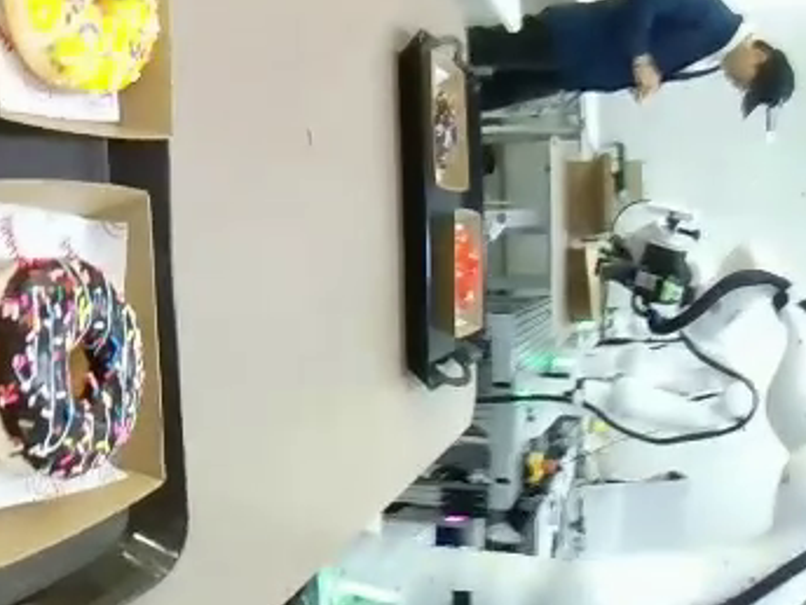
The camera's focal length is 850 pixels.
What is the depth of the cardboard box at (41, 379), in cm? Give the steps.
Real span ≈ 14.9 cm
Edges: (28, 181), (53, 544)
Span in the image = √((53 - 28)² + (544 - 181)²) = 364 px
Distance from the camera = focal length · real span / span in the image = 850 · 14.9 / 364 = 34.8 cm
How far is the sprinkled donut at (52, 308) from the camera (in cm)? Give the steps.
Real span ≈ 8.8 cm
Edges: (55, 261), (55, 477)
Span in the image = 477 - 261 = 216 px
Distance from the camera = focal length · real span / span in the image = 850 · 8.8 / 216 = 34.6 cm
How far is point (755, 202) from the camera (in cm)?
408.7
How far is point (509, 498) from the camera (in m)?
2.66
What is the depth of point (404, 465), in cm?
93.5
